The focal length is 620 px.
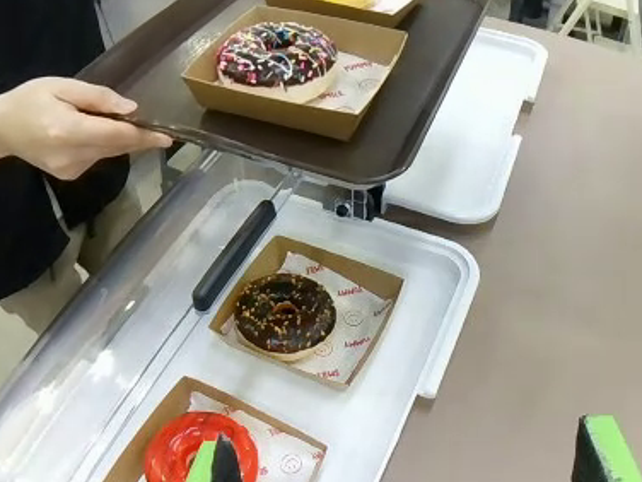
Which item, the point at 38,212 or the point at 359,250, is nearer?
the point at 359,250

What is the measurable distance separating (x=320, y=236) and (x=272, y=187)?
0.322ft

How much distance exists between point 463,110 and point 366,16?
0.330 metres

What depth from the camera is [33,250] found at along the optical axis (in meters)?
0.745

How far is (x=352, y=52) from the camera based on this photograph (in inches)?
20.33

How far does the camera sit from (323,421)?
50.9 cm

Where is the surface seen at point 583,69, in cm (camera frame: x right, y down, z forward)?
(42.6, -28.4, 92.5)

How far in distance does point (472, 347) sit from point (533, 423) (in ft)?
0.311

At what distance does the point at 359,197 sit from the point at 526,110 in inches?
14.24

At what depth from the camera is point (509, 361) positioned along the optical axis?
559 millimetres

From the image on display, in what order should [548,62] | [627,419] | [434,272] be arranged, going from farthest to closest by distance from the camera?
[548,62], [434,272], [627,419]

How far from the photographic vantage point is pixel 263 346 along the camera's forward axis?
53.9cm

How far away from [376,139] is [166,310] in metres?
0.273

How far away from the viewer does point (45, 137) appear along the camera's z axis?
0.429 m

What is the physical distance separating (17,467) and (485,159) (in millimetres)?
620

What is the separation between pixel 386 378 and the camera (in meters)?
0.537

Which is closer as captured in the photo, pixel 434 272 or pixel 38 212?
pixel 434 272

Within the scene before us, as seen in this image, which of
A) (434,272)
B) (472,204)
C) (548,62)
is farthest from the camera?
(548,62)

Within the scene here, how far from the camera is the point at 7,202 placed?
2.242 feet

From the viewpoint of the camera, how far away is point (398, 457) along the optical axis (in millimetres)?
496

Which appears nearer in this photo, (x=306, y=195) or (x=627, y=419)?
(x=627, y=419)

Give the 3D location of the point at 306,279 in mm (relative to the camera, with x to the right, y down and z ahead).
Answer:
(-14, 37, 592)

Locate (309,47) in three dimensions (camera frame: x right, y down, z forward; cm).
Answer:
(-1.0, -15.5, 48.0)
